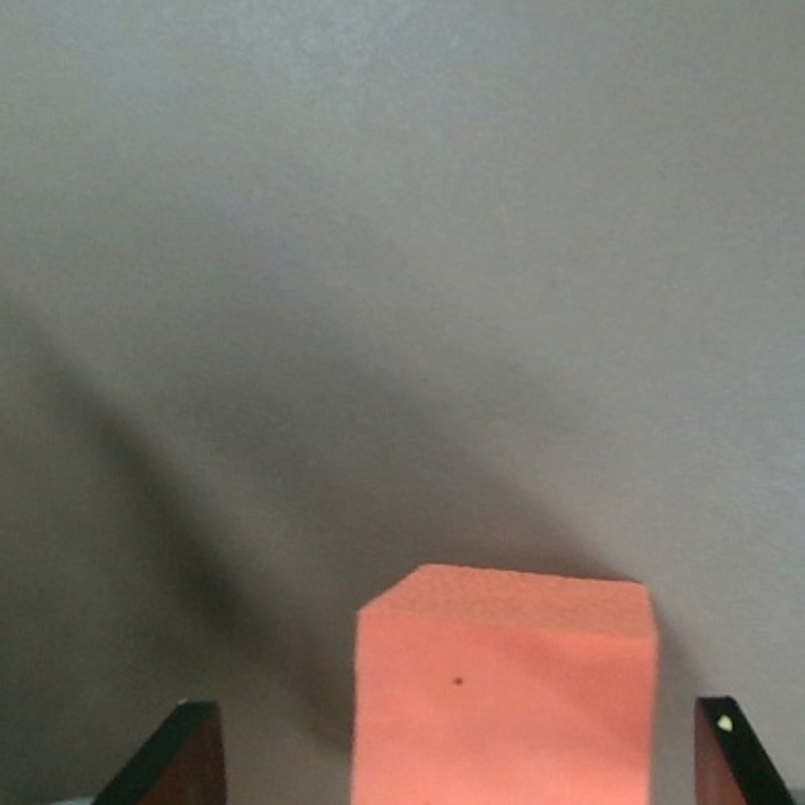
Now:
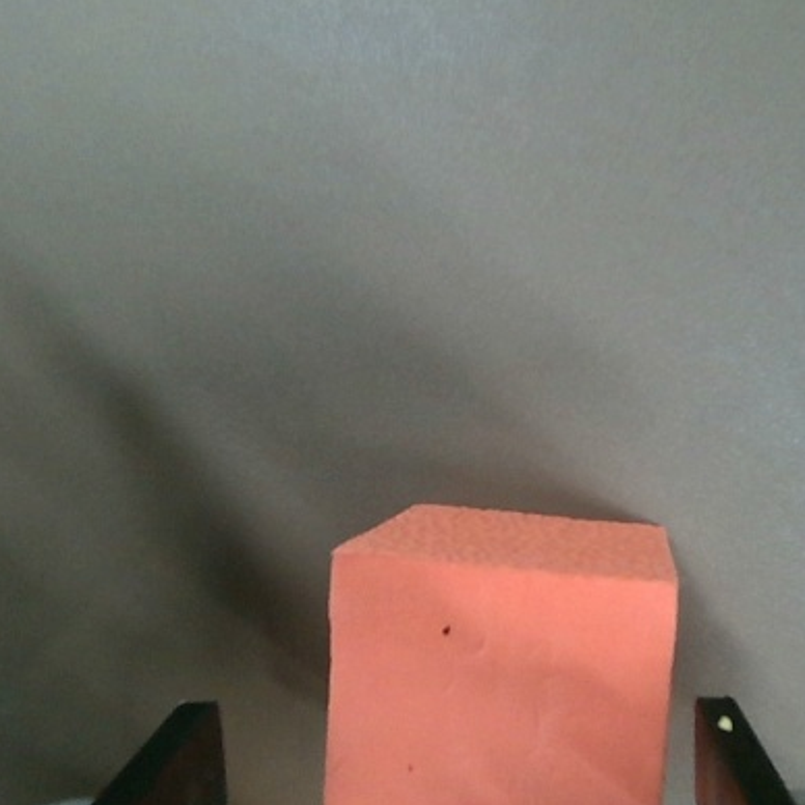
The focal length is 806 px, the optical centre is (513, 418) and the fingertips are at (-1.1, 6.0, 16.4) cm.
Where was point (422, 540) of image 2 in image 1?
[434, 600]
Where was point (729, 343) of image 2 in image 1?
[702, 421]
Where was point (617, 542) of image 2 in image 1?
[604, 600]
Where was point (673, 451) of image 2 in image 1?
[653, 516]
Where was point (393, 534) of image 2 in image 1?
[408, 594]
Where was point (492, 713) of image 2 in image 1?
[498, 754]
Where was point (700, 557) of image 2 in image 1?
[678, 611]
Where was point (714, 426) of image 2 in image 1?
[690, 494]
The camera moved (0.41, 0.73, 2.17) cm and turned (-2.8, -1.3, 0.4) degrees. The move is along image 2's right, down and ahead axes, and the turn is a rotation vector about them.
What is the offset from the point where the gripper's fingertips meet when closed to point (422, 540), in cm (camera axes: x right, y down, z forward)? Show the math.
Match in image 1: (434, 600)
Lens distortion: small
With the camera's turn undone = (434, 600) rotated by (2.8, 1.3, -0.4) degrees = (454, 559)
Disparity in x = 454 - 422 = 32 px
Pixels from centre = 454 - 513 = -59 px
Depth = (focal length * move right - pixels from centre * move ahead) / disparity = (806 * 0.41 - (-59) * 2.17) / 32 = (330.46 - (-128.03)) / 32 = 458.49 / 32 = 14.3 cm
Right of the camera = (x - centre x) * depth / focal length = (422 - 513) * 14.3 / 806 = -1.6 cm
Down from the camera = (y - centre y) * depth / focal length = (540 - 418) * 14.3 / 806 = 2.2 cm
Offset = (right, down, depth) - fingertips = (-1.6, 2.2, 14.3) - (-1.1, 6.0, 16.4) = (-0.5, -3.8, -2.1) cm
Between the fingers? no
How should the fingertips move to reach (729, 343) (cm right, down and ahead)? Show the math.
Match in image 1: (702, 421)
Lens distortion: small
With the camera's turn undone = (702, 421) rotated by (2.8, 1.3, -0.4) degrees = (721, 380)
Disparity in y = 380 - 343 = 37 px
Pixels from centre = 380 - 418 = -38 px
Depth = (focal length * move down - pixels from centre * move ahead) / disparity = (806 * 0.73 - (-38) * 2.17) / 37 = (588.38 - (-82.46)) / 37 = 670.84 / 37 = 18.1 cm
Right of the camera = (x - centre x) * depth / focal length = (729 - 513) * 18.1 / 806 = 4.9 cm
Down from the camera = (y - centre y) * depth / focal length = (343 - 418) * 18.1 / 806 = -1.7 cm
Offset = (right, down, depth) - fingertips = (4.9, -1.7, 18.1) - (-1.1, 6.0, 16.4) = (6.0, -7.7, 1.7) cm
Between the fingers? no
